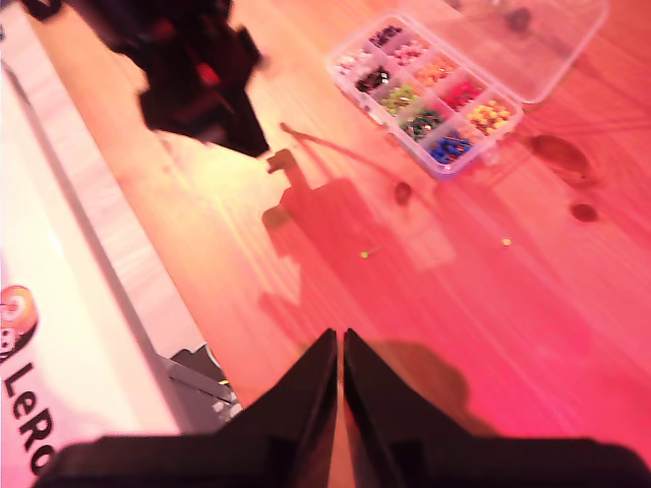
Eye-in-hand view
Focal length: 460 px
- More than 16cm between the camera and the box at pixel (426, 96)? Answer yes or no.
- yes
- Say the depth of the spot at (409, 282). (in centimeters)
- 26.3cm
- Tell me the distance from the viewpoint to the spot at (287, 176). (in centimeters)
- 30.9cm
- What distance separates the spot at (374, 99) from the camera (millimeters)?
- 299mm
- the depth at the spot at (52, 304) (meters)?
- 0.287m
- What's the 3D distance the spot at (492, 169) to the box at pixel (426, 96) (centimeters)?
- 6.2cm
